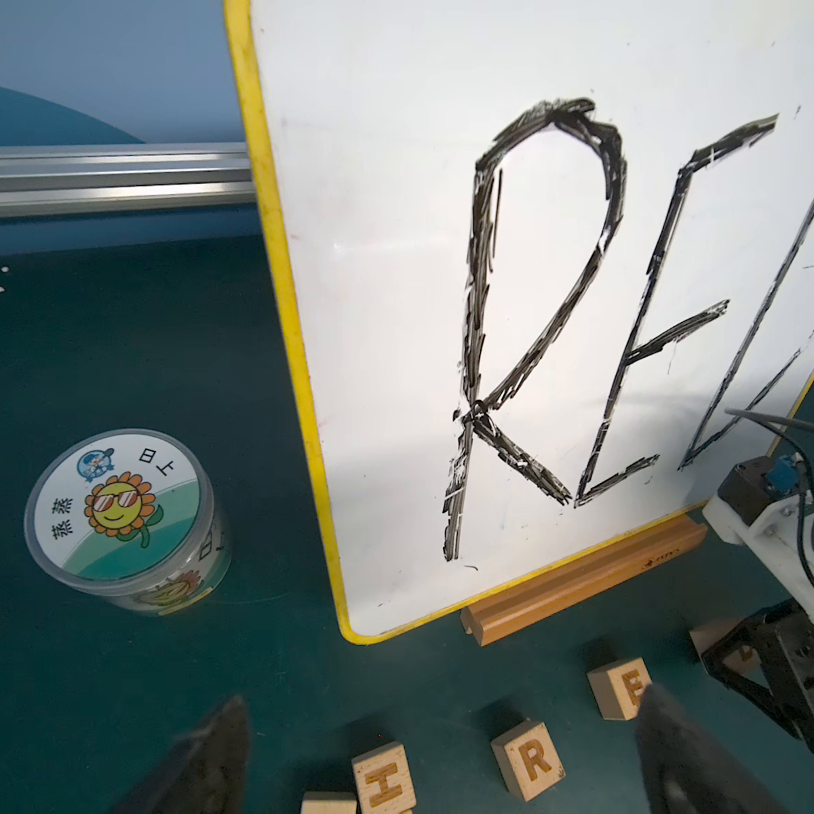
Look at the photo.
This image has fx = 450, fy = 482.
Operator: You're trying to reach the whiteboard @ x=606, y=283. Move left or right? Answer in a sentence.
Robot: That's right.
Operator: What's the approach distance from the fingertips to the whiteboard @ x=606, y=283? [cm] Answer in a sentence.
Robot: That'd be 13.7 cm.
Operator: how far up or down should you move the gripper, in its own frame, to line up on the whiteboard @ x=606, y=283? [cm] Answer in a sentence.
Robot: Go 5.7 cm up.
